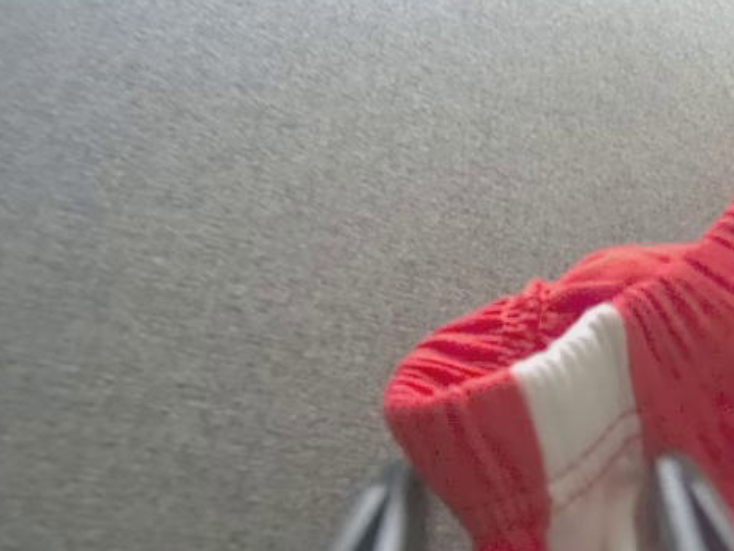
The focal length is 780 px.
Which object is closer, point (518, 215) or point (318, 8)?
point (518, 215)

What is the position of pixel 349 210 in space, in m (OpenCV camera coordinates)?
(-0.003, -0.013, 0.162)

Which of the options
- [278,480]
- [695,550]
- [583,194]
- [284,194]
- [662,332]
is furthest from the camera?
[583,194]

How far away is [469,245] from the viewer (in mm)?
164

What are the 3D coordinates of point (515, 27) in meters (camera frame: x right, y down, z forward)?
(0.042, -0.070, 0.222)

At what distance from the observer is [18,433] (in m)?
0.121

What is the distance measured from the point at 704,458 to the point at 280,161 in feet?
0.340

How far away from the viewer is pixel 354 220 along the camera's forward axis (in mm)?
160

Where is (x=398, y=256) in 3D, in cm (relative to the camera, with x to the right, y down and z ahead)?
(0.6, -0.4, 15.7)

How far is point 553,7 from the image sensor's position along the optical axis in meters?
0.237

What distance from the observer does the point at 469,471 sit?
0.090 metres

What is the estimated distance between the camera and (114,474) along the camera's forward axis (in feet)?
0.395

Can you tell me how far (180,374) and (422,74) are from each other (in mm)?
101

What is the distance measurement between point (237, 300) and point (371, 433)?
3.3cm

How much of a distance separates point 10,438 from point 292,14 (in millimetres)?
120

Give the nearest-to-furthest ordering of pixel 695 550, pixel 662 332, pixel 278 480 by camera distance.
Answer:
pixel 695 550 → pixel 662 332 → pixel 278 480

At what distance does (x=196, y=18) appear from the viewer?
0.619ft

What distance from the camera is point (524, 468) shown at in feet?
0.290

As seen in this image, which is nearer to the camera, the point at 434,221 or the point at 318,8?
the point at 434,221

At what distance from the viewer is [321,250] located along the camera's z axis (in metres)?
0.154

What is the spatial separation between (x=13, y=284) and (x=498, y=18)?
147 millimetres

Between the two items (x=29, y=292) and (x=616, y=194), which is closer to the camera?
(x=29, y=292)

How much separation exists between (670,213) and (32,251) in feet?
0.454
